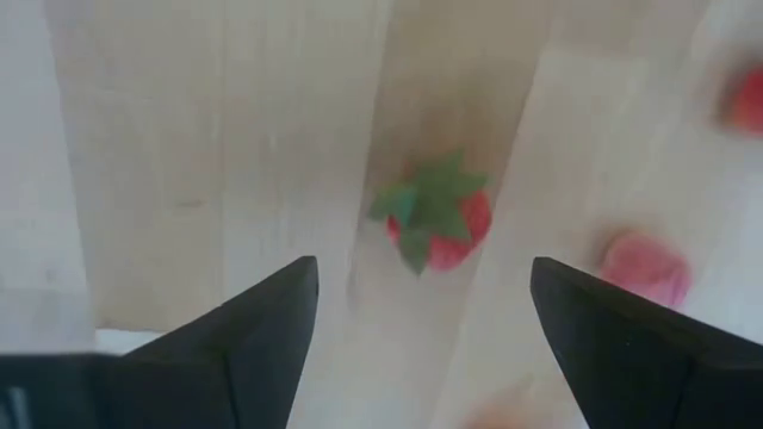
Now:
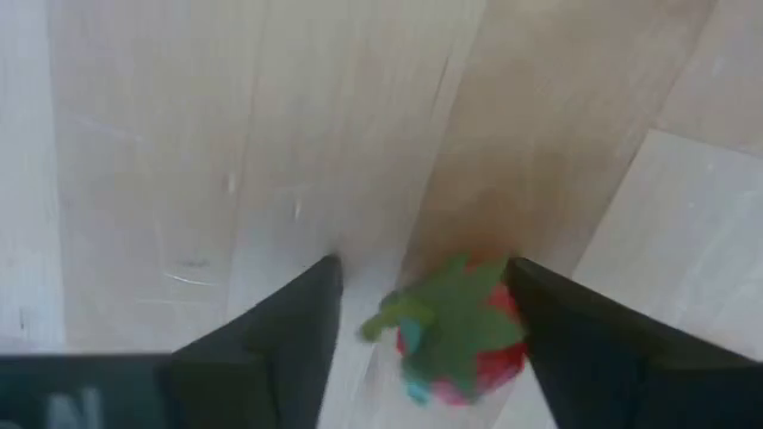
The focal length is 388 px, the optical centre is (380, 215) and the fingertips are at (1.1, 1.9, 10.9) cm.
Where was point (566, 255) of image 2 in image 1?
[496, 160]
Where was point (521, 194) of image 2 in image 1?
[452, 111]
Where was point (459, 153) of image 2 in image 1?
[398, 83]
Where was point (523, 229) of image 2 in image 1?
[459, 138]
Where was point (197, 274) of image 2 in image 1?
[193, 213]
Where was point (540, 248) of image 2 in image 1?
[475, 154]
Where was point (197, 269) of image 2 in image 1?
[193, 209]
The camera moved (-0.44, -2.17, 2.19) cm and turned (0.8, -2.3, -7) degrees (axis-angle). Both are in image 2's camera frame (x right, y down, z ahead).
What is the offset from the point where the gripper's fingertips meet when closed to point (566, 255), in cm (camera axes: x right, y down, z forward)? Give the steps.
In image 1: (496, 160)
Lens distortion: small
Corrected for the turn = (496, 160) rotated by (-0.8, 2.3, 7) degrees = (519, 180)
Shift in y = 180 - 255 = -75 px
Pixels from centre = 180 - 215 = -35 px
Depth = (focal length * move down - pixels from centre * move ahead) / shift = (388 * (-2.17) - (-35) * 2.19) / (-75) = (-841.96 - (-76.65)) / (-75) = -765.31 / (-75) = 10.2 cm
Right of the camera = (x - centre x) * depth / focal length = (566 - 380) * 10.2 / 388 = 4.9 cm
Down from the camera = (y - centre y) * depth / focal length = (255 - 215) * 10.2 / 388 = 1.1 cm
From the fingertips = (right, down, depth) - fingertips = (4.9, 1.1, 10.2) - (1.1, 1.9, 10.9) = (3.8, -0.8, -0.7) cm
Between the fingers? maybe
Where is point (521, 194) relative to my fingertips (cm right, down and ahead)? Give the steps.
In image 1: (452, 111)
Lens distortion: small
Corrected for the turn = (452, 111) rotated by (-0.8, 2.3, 7) degrees = (480, 126)
Shift in y = 126 - 194 = -68 px
Pixels from centre = 126 - 215 = -89 px
Depth = (focal length * move down - pixels from centre * move ahead) / shift = (388 * (-2.17) - (-89) * 2.19) / (-68) = (-841.96 - (-194.91)) / (-68) = -647.05 / (-68) = 9.5 cm
Right of the camera = (x - centre x) * depth / focal length = (521 - 380) * 9.5 / 388 = 3.5 cm
Down from the camera = (y - centre y) * depth / focal length = (194 - 215) * 9.5 / 388 = -0.5 cm
From the fingertips = (right, down, depth) - fingertips = (3.5, -0.5, 9.5) - (1.1, 1.9, 10.9) = (2.4, -2.4, -1.4) cm
Between the fingers? no
